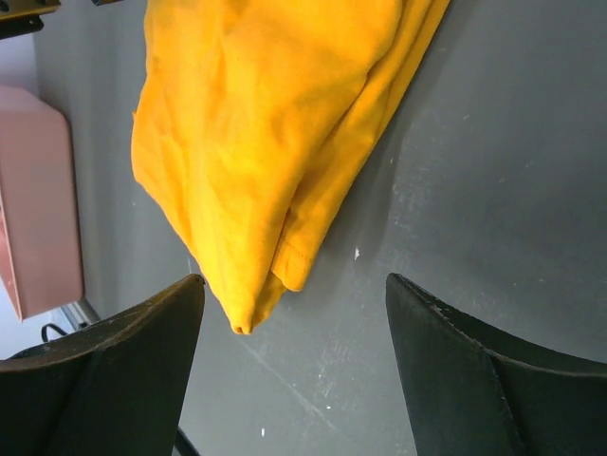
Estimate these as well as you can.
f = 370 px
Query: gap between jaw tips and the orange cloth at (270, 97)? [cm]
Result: ~7.8 cm
